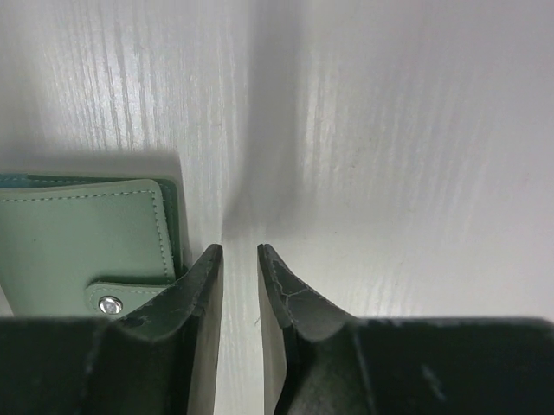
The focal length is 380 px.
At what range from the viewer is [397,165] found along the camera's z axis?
148 millimetres

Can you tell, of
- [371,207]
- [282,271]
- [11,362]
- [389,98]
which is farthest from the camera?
[371,207]

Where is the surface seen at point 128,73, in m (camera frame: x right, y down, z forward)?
(-0.050, -0.045, 0.122)

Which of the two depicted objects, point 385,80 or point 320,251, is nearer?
point 385,80

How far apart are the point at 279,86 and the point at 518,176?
0.333 ft

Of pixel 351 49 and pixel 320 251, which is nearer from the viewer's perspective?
pixel 351 49

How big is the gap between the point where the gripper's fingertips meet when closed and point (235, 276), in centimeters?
2.6

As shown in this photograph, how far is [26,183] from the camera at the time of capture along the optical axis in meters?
0.13

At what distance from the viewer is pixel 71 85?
12.2 cm

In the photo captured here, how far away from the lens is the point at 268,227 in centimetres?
15.8

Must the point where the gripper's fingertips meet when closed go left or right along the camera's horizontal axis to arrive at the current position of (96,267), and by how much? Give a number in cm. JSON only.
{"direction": "left", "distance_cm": 5.7}

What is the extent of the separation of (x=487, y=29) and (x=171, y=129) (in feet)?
0.36

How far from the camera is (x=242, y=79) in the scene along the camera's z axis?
0.414ft

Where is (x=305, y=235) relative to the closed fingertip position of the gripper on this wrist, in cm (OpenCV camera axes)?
(2.7, -0.5, 1.3)

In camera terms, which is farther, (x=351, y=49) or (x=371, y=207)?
(x=371, y=207)

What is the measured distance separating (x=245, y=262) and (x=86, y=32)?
4.22 inches

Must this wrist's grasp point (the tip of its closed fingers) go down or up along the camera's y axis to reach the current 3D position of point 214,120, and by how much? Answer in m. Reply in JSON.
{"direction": "up", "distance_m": 0.048}

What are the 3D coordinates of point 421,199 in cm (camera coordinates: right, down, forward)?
(5.8, -0.3, 15.6)

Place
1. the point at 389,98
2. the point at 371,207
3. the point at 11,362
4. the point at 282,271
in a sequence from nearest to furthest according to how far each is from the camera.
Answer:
the point at 11,362 < the point at 282,271 < the point at 389,98 < the point at 371,207

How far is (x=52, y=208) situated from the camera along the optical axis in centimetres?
12.7

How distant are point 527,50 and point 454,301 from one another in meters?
0.11

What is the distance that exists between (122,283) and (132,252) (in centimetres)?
1.6

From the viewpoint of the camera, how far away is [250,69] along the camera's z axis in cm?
12.5

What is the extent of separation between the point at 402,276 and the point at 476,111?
0.08 m

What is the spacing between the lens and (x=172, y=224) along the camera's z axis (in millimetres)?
143

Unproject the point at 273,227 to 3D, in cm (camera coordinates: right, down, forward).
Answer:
(-0.2, 0.9, 15.8)

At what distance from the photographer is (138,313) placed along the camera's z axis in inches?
3.10
